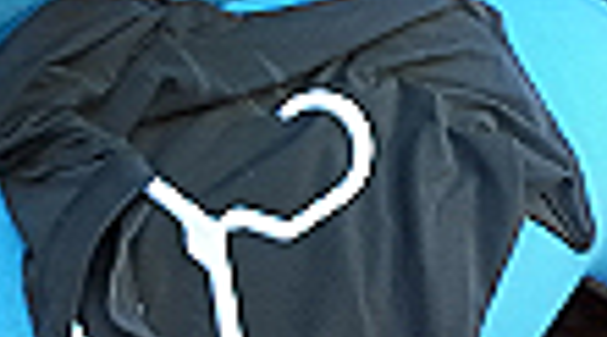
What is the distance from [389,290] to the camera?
0.46 meters

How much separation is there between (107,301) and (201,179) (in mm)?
130

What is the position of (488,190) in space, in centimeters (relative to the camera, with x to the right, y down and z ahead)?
(20.0, 2.4, 53.6)

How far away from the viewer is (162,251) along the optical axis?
0.42 meters

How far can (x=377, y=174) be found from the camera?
0.51m

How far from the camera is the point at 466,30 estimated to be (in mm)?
664

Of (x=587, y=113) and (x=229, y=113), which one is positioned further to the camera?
(x=587, y=113)

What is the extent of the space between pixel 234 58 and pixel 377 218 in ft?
0.72

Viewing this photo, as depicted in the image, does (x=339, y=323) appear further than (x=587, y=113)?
No

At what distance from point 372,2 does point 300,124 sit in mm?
219

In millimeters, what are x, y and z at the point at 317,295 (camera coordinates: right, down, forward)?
(12, 111, 434)

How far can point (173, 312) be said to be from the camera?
0.40 metres

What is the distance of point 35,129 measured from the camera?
0.41 m

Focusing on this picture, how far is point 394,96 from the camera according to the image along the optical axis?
0.56 metres

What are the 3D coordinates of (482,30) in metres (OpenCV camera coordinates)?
(0.246, -0.189, 0.676)

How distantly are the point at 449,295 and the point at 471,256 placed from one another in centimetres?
5.3

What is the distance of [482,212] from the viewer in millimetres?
526

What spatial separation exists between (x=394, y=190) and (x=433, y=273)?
0.09m

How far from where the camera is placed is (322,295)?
0.43 meters

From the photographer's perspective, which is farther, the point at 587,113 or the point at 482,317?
the point at 587,113

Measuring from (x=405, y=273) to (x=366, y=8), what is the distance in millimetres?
334
